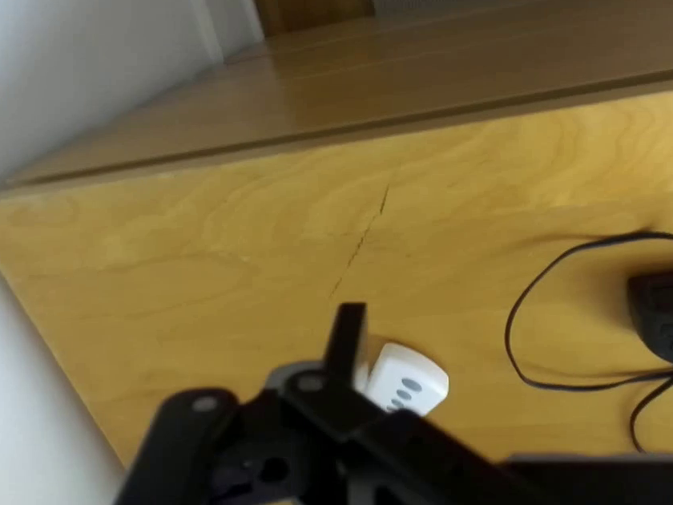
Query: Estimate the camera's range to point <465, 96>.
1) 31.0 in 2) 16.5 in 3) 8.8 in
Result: 2
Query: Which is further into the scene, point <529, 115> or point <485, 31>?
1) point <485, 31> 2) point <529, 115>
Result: 1
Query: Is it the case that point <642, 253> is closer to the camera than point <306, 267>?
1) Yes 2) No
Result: 1
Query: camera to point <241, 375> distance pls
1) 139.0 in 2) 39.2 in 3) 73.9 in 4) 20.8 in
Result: 4
